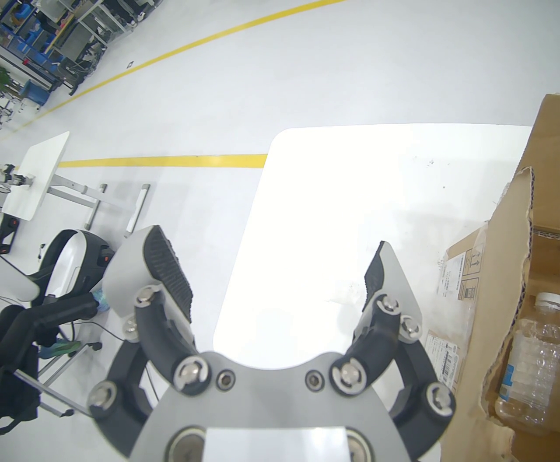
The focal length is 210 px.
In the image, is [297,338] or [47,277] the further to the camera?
[47,277]

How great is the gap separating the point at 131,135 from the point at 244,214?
180.0 centimetres

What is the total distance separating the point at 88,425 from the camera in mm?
1336

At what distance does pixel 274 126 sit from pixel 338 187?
1.13 metres

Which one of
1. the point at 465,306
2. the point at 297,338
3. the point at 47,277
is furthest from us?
the point at 47,277

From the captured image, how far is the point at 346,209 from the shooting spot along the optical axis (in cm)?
43.8

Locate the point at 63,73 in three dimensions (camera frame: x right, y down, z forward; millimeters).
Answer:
(-3723, -2840, 3283)

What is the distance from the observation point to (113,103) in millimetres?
2561

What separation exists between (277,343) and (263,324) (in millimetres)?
46

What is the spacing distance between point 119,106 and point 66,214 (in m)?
1.44

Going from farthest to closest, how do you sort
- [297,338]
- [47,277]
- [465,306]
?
[47,277] → [297,338] → [465,306]

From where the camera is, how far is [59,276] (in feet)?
4.47

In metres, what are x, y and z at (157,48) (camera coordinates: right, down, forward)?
(-1.509, -2.412, 2.549)

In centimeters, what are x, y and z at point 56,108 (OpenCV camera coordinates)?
(-427.5, -247.9, 372.8)

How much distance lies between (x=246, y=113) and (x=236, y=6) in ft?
5.51

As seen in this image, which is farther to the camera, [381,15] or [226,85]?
[226,85]

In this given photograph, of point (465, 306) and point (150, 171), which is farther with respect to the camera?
point (150, 171)

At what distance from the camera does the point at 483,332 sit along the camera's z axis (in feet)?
0.55

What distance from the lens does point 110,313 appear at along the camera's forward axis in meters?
1.50

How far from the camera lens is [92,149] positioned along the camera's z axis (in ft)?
7.88

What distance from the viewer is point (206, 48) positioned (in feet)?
6.72

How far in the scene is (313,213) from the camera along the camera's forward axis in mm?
463

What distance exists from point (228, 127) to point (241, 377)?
1757 mm
